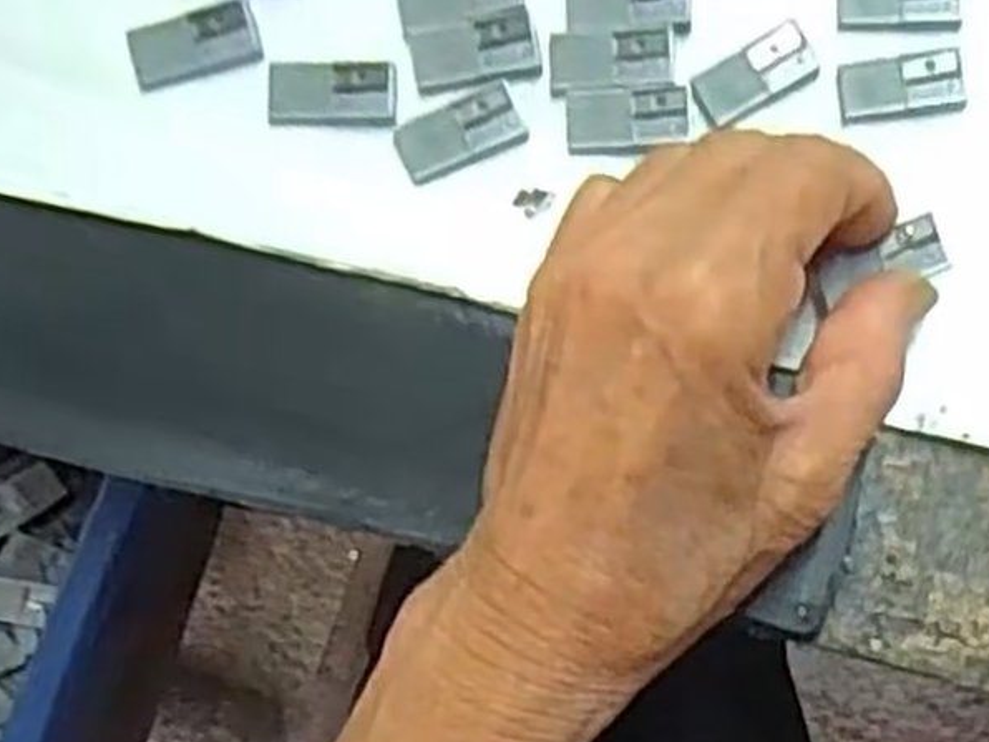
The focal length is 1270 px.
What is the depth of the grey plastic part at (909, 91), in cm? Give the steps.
Opposite edges: (838, 94), (963, 79)
Real span ≈ 2.8 cm
Span in the image = √((963 - 838)² + (94 - 79)²) = 126 px
Depth = focal length · real span / span in the image = 1270 · 2.8 / 126 = 28.2 cm
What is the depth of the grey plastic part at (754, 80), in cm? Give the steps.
Opposite edges: (699, 112), (809, 43)
Real span ≈ 2.9 cm
Span in the image = √((809 - 699)² + (112 - 43)²) = 130 px
Depth = focal length · real span / span in the image = 1270 · 2.9 / 130 = 28.3 cm
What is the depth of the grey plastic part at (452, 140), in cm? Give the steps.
Opposite edges: (400, 161), (517, 109)
Real span ≈ 2.8 cm
Span in the image = √((517 - 400)² + (161 - 109)²) = 128 px
Depth = focal length · real span / span in the image = 1270 · 2.8 / 128 = 27.8 cm
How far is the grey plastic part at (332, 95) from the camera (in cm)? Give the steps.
Opposite edges: (267, 98), (397, 98)
Real span ≈ 2.8 cm
Span in the image = 397 - 267 = 130 px
Depth = focal length · real span / span in the image = 1270 · 2.8 / 130 = 27.4 cm
